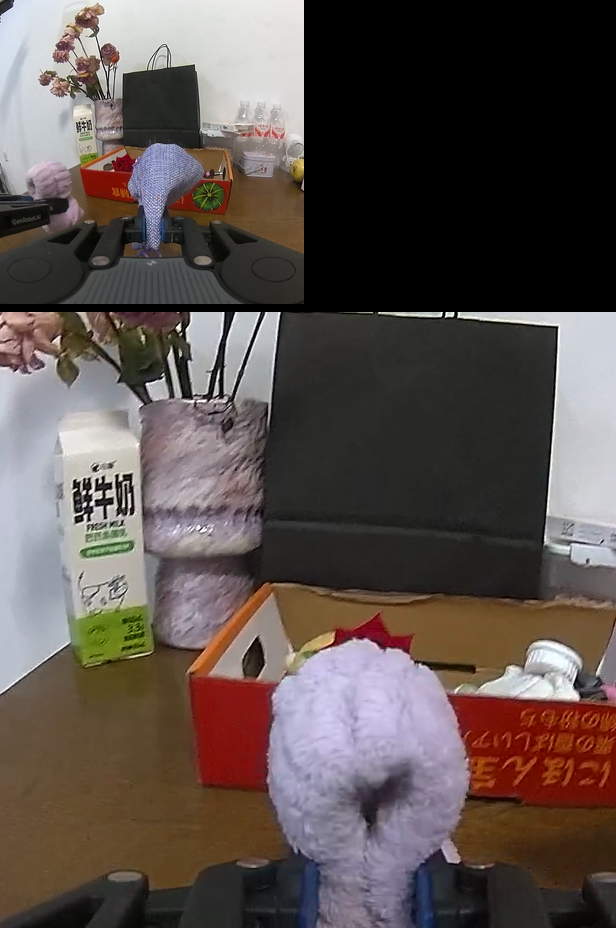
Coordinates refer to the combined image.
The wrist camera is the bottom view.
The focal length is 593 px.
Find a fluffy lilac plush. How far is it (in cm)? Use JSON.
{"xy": [367, 775], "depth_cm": 11.3}
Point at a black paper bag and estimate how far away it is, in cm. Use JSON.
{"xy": [411, 449], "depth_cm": 48.9}
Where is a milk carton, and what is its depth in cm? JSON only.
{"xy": [103, 536], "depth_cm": 47.9}
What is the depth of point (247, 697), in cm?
31.3
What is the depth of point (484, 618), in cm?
52.4
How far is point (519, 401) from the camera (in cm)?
46.0
